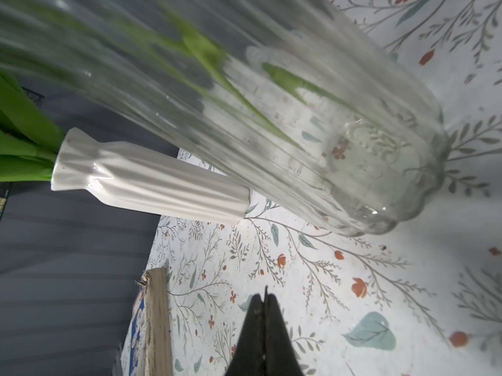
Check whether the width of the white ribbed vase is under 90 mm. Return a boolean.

True

